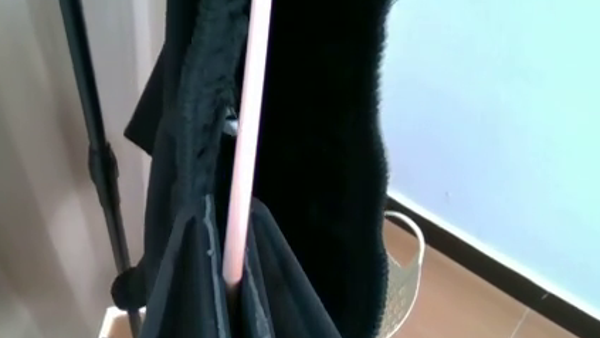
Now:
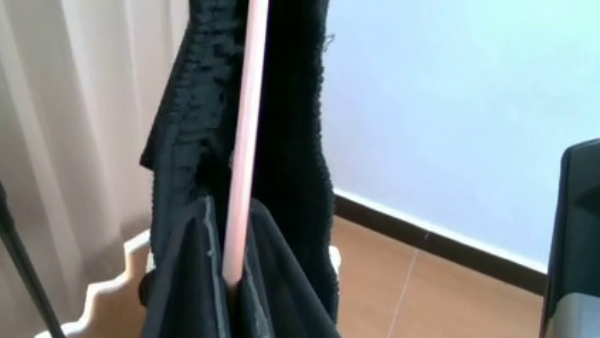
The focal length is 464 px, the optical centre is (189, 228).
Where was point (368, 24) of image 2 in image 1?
[531, 50]
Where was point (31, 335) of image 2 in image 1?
[105, 307]
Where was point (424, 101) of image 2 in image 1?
[581, 146]
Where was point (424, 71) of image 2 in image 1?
[590, 112]
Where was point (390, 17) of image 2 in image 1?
[562, 45]
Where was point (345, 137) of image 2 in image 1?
[471, 170]
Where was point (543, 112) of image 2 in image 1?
out of view
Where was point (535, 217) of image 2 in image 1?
out of view
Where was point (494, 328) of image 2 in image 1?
out of view
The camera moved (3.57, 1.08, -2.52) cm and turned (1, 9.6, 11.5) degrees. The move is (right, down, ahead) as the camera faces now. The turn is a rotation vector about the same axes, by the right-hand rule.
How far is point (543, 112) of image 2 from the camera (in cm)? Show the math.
Match in image 1: out of view, so can't triangulate
Depth ≈ 103.6 cm
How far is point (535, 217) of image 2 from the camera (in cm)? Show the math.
Match in image 1: out of view, so can't triangulate
Depth ≈ 121.6 cm
